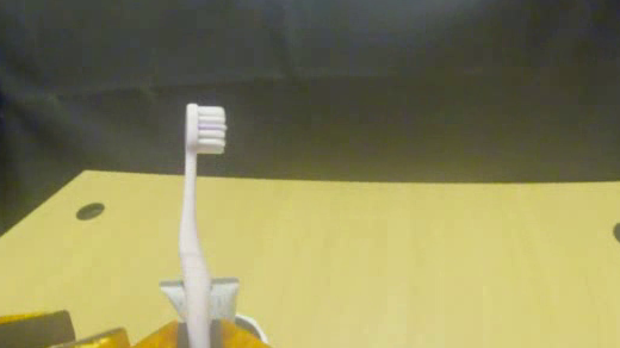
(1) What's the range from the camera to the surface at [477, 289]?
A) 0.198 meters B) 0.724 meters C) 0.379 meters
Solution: C
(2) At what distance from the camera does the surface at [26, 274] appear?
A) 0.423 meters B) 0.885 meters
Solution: A
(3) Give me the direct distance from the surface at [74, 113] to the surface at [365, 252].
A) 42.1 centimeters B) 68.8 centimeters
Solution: B
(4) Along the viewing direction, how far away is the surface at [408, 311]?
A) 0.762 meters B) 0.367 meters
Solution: B
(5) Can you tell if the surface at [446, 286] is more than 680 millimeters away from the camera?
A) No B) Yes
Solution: A
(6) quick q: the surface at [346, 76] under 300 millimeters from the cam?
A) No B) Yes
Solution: A
